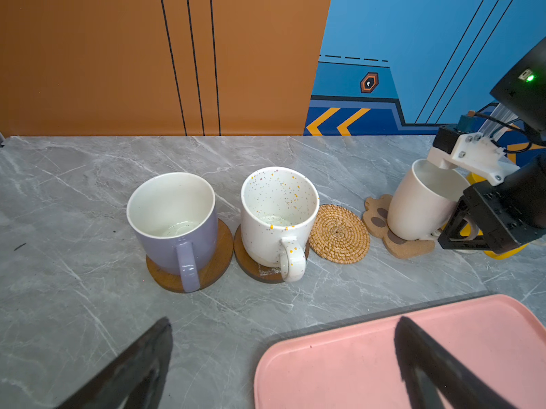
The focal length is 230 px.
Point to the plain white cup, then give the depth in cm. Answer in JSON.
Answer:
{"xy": [422, 205], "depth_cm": 29.5}

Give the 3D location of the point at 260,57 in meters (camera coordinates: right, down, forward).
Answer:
(-0.023, -0.264, 0.437)

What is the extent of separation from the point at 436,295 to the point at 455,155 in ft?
0.606

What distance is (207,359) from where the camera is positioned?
247 millimetres

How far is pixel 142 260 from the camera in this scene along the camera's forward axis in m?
0.309

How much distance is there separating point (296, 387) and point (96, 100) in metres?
0.541

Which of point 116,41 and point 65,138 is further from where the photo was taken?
point 65,138

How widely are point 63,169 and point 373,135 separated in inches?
26.46

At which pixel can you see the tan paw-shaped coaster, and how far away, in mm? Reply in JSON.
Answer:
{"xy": [400, 244], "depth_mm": 357}

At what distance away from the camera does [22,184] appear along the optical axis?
0.367m

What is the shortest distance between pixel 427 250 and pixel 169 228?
39.0cm

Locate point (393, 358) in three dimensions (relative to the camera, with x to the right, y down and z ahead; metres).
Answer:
(0.139, 0.165, 0.259)

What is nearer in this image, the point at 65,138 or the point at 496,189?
the point at 496,189

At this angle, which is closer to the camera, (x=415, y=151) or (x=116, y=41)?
(x=116, y=41)

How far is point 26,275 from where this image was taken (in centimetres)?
28.4

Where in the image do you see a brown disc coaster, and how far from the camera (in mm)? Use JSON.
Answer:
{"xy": [213, 273], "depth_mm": 296}

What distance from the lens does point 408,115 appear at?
594 millimetres

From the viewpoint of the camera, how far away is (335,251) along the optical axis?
0.339m

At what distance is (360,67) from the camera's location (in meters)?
0.483

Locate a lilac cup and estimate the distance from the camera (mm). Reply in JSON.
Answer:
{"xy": [173, 218], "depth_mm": 312}

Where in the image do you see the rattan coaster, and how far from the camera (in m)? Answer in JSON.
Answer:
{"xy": [339, 234], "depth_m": 0.361}

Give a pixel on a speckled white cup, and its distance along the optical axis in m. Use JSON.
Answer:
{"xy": [279, 215], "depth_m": 0.344}

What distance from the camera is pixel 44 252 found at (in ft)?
0.999
